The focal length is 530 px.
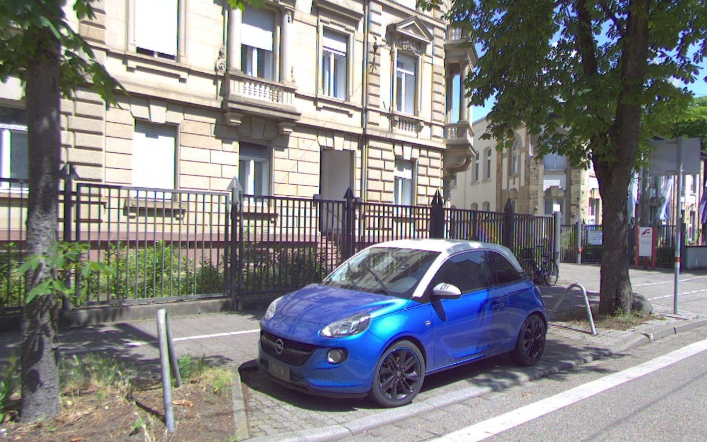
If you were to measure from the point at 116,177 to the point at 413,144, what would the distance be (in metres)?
10.7

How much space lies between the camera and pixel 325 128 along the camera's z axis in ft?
57.8

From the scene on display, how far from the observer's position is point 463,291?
18.1 ft

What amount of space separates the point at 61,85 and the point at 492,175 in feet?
107

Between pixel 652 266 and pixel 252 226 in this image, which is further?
pixel 652 266

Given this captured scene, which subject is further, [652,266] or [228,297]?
[652,266]

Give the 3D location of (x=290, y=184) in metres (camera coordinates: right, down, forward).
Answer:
(-1.98, -1.10, 16.76)

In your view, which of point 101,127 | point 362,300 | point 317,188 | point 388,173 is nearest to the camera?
point 362,300

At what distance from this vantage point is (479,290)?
5671 mm

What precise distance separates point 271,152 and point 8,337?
10.6m

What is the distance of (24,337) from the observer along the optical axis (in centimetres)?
659

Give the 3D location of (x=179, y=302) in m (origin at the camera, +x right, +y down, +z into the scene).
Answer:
(-2.75, 1.25, 8.38)

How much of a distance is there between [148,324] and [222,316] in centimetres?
119

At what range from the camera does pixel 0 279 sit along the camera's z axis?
28.5 ft

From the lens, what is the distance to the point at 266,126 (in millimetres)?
16200

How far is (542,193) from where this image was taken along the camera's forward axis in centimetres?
2938

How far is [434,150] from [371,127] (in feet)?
11.2

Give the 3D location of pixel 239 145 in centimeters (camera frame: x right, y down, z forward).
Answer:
(-342, -218, 1605)

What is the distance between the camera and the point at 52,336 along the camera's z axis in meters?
6.71

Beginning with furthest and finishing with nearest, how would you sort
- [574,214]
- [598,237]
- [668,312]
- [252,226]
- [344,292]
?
[574,214] → [598,237] → [252,226] → [668,312] → [344,292]

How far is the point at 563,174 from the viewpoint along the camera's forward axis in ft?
95.5

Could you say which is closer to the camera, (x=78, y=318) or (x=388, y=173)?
(x=78, y=318)

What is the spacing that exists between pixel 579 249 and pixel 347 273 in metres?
21.6
